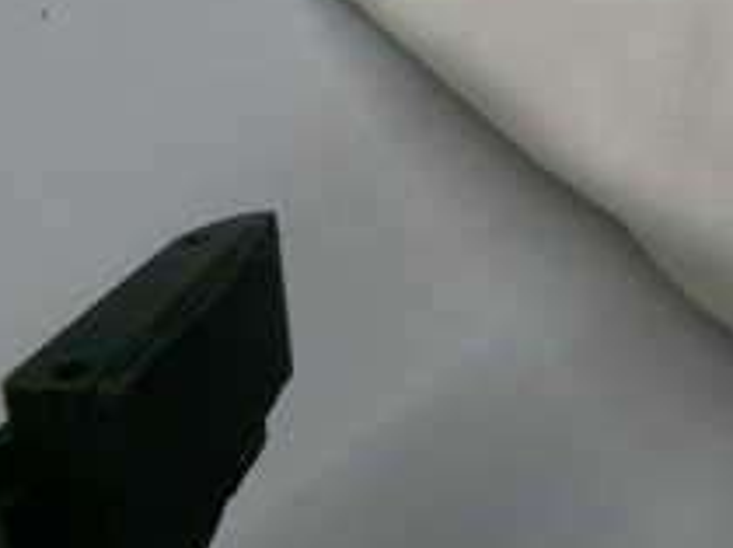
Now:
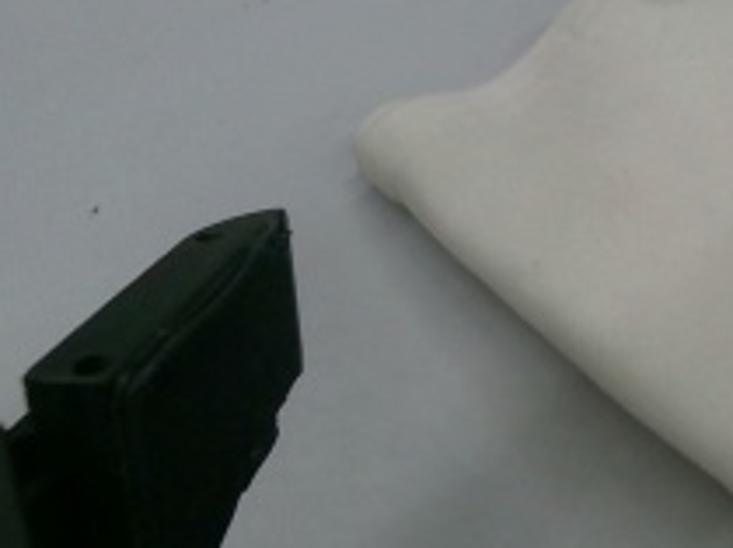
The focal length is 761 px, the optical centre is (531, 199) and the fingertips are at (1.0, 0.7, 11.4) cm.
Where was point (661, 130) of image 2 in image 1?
out of view
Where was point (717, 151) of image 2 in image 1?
out of view
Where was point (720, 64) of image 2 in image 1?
out of view
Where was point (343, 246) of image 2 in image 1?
[296, 44]
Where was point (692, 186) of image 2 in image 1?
out of view
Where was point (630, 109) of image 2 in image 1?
out of view
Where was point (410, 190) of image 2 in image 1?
out of view
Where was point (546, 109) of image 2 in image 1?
out of view
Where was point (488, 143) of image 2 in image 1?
out of view
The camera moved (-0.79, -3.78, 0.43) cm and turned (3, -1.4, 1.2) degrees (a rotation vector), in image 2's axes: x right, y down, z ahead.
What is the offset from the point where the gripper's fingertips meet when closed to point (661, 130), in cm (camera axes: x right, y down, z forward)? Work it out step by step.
Match in image 1: out of view, so can't triangulate
Depth by eye ~ 17.0 cm
Right of the camera = (x - centre x) * depth / focal length = (661 - 531) * 17.0 / 761 = 2.9 cm
Down from the camera = (y - centre y) * depth / focal length = (130 - 199) * 17.0 / 761 = -1.5 cm
From the fingertips = (right, down, depth) - fingertips = (2.9, -1.5, 17.0) - (1.0, 0.7, 11.4) = (1.9, -2.2, 5.6) cm
If I closed now, would that point be between the fingertips? no
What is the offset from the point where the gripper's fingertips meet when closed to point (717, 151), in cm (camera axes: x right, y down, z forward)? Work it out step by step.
Match in image 1: out of view, so can't triangulate
Depth by eye ~ 16.5 cm
Right of the camera = (x - centre x) * depth / focal length = (717 - 531) * 16.5 / 761 = 4.0 cm
Down from the camera = (y - centre y) * depth / focal length = (151 - 199) * 16.5 / 761 = -1.0 cm
From the fingertips = (right, down, depth) - fingertips = (4.0, -1.0, 16.5) - (1.0, 0.7, 11.4) = (3.0, -1.7, 5.1) cm
If I closed now, would that point be between the fingertips? no
